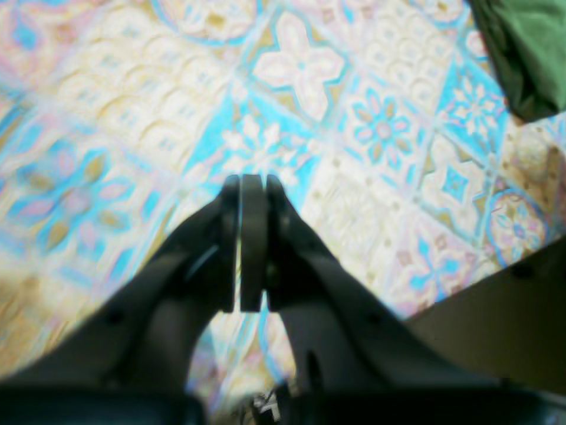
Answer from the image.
### How far away from the viewer does pixel (x=246, y=65) sit?
Approx. 23.4 centimeters.

### Report the depth value at pixel (x=377, y=262).
Approx. 26.0 centimeters.

### Quick one: pixel (x=122, y=41) nearer the lens than pixel (x=17, y=328)?
No.

### How far away does pixel (x=351, y=183) sit from the point where this was shot?
Approx. 26.0 centimeters.

### Can you tell me which is farther away, pixel (x=349, y=260) or pixel (x=190, y=90)?
Pixel (x=349, y=260).

### How much is the distance from pixel (x=377, y=262) to pixel (x=17, y=328)?
Approx. 23.8 centimeters.

